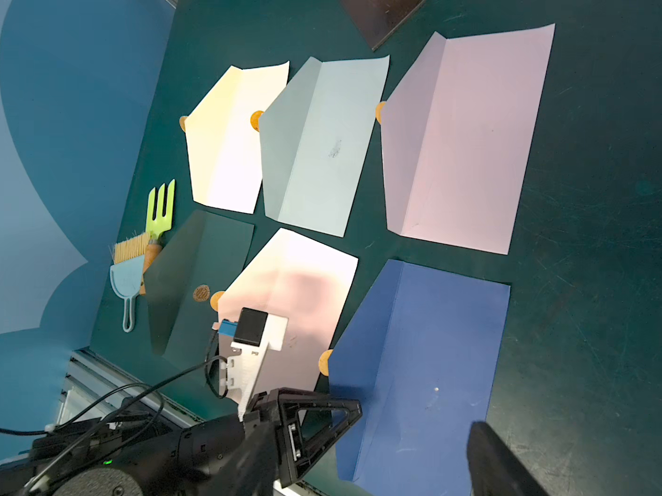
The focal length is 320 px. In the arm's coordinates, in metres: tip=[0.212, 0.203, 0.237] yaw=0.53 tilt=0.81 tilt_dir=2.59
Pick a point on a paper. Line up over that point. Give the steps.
Paper: at (461, 108)
Going straight down, the gripper lands at: (477, 376)
Error right in the picture ≈ 0.003 m
Error up in the picture ≈ 0.262 m
Picture right, in the arm's axes = (cos(yaw), sin(yaw)) = (cos(0.53), sin(0.53)) = (0.863, 0.506)
Picture up, in the arm's axes = (-sin(yaw), cos(yaw)) = (-0.506, 0.863)
Move = error right × picture right + error up × picture up = 0.003 × (0.863, 0.506) + 0.262 × (-0.506, 0.863) = (-0.130, 0.228) m
New position = tip + move = (0.212, 0.203) + (-0.130, 0.228) = (0.082, 0.431) m
Length of the move = √((-0.130)² + 0.228²) = 0.262 m
Lined up already (within 0.02 m)? 0.262 ≥ 0.02, so no
